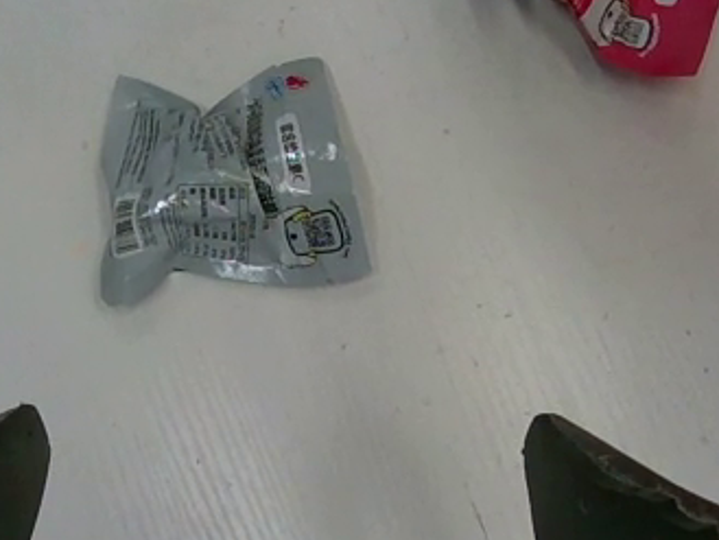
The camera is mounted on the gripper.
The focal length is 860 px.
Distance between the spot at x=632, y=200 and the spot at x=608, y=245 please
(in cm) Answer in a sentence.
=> The actual distance between the spot at x=632, y=200 and the spot at x=608, y=245 is close to 1.9 cm.
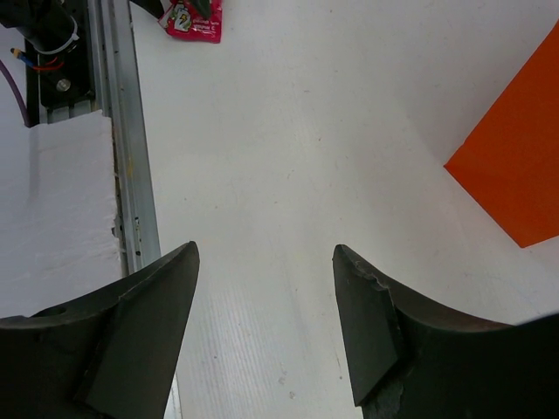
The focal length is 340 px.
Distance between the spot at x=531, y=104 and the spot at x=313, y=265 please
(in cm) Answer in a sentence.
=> The actual distance between the spot at x=531, y=104 and the spot at x=313, y=265 is close to 22.3 cm.
